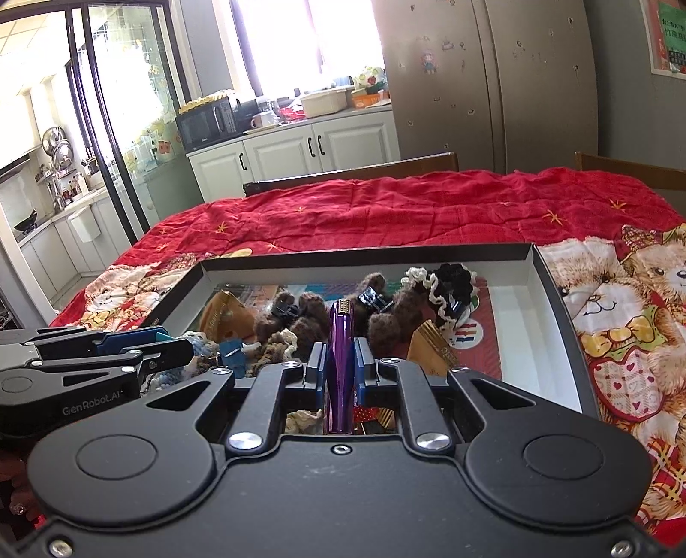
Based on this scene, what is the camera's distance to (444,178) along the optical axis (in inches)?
18.02

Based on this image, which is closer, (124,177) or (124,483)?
(124,483)

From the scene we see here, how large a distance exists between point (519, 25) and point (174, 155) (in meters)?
2.14

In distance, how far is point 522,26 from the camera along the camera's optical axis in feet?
2.66

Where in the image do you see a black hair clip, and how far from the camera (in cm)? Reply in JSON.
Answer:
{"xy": [372, 298], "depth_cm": 21.7}

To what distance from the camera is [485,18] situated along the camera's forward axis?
0.84 m

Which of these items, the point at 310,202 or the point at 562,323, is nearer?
the point at 562,323

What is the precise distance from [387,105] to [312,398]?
172.1 cm

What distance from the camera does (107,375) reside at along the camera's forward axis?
0.12 m

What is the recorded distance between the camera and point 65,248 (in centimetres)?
257.1

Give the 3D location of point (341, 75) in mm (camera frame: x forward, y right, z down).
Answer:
(1732, 5, -1213)

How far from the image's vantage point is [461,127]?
3.676ft

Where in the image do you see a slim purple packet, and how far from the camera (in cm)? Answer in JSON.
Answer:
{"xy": [340, 344], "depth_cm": 12.9}

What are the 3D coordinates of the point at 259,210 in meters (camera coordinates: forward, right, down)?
(0.519, -0.136, -0.100)

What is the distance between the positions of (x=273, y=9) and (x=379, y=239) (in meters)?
2.23

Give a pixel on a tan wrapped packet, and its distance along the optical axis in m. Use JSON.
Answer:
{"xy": [223, 316], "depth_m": 0.228}

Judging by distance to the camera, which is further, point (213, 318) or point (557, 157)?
point (557, 157)

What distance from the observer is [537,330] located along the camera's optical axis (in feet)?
0.63

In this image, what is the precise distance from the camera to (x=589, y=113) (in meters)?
0.91

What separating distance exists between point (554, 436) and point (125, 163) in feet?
6.72
